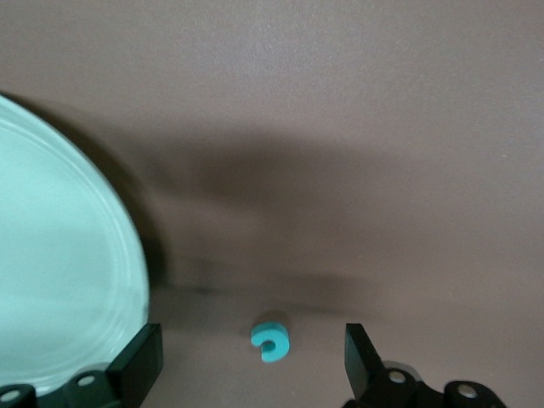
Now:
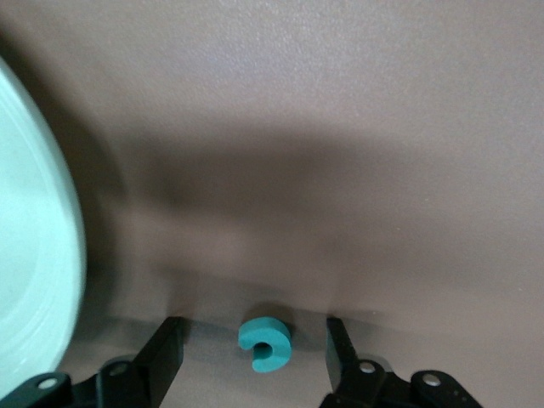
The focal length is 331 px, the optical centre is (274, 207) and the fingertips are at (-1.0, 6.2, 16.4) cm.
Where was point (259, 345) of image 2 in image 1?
[266, 342]
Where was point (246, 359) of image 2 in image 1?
[257, 353]
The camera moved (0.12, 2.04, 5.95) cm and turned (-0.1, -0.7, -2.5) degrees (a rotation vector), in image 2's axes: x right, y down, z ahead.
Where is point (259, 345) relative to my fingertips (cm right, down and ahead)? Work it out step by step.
Match in image 1: (266, 342)
Lens distortion: small
With the camera's turn undone = (266, 342) rotated by (0.1, 0.7, 2.5) degrees = (264, 341)
Disparity in x = 264 − 259 = 5 px, too small to triangulate
Estimated depth ≈ 15.4 cm
Right of the camera = (x − centre x) × depth ÷ focal length = (259 − 274) × 15.4 ÷ 331 = -0.7 cm
Down from the camera = (y − centre y) × depth ÷ focal length = (345 − 207) × 15.4 ÷ 331 = 6.4 cm
Offset = (right, down, depth) − fingertips = (-0.7, 6.4, 15.4) − (-1.0, 6.2, 16.4) = (0.3, 0.2, -1.0) cm
Between the fingers? yes
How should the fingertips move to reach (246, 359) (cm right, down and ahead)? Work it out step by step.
Match in image 1: (257, 353)
Lens distortion: small
With the camera's turn undone = (257, 353) rotated by (0.1, 0.7, 2.5) degrees = (255, 351)
Disparity in x = 255 − 246 = 9 px, too small to triangulate
Estimated depth ≈ 15.6 cm
Right of the camera = (x − centre x) × depth ÷ focal length = (246 − 274) × 15.6 ÷ 331 = -1.3 cm
Down from the camera = (y − centre y) × depth ÷ focal length = (359 − 207) × 15.6 ÷ 331 = 7.2 cm
Offset = (right, down, depth) − fingertips = (-1.3, 7.2, 15.6) − (-1.0, 6.2, 16.4) = (-0.3, 1.0, -0.8) cm
Between the fingers? yes
